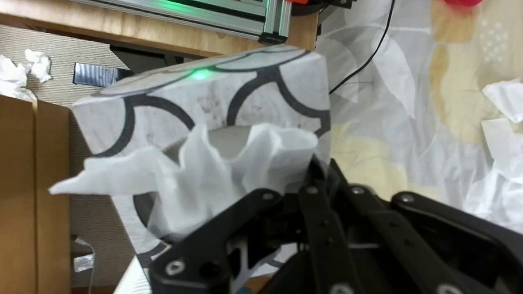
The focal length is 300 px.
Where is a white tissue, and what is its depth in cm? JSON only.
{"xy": [504, 92], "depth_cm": 65.5}
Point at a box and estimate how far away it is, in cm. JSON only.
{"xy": [35, 255], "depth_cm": 85.7}
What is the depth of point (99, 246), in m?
1.16
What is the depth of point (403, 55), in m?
0.62
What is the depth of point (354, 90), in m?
0.61
